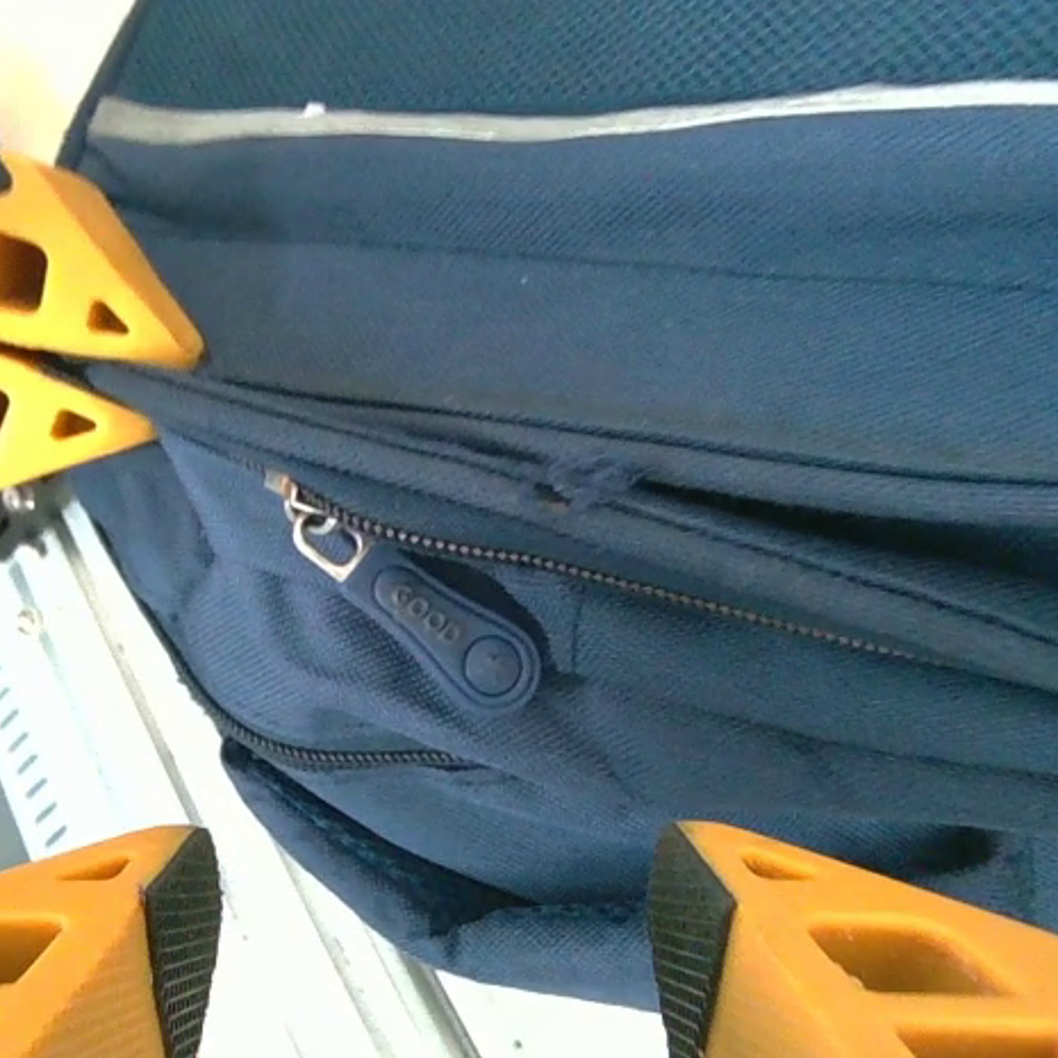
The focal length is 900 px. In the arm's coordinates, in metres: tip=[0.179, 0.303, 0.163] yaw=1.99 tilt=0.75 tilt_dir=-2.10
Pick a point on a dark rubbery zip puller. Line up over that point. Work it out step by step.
Dark rubbery zip puller: pixel (447, 626)
Where the gripper would land: (559, 809)
Gap right in the picture ≈ -0.009 m
Gap up in the picture ≈ 0.025 m
Picture right, in the arm's axes = (cos(yaw), sin(yaw)) = (cos(1.99), sin(1.99)) = (-0.407, 0.913)
Picture up, in the arm's axes = (-sin(yaw), cos(yaw)) = (-0.913, -0.407)
Move = gap right * picture right + gap up * picture up = -0.009 * (-0.407, 0.913) + 0.025 * (-0.913, -0.407) = (-0.019, -0.018) m
Goal = tip + move = (0.179, 0.303) + (-0.019, -0.018) = (0.160, 0.285) m
Length of the move = sqrt((-0.019)^2 + (-0.018)^2) = 0.026 m
Lined up before moving (within 0.02 m)? 0.026 >= 0.02, so no
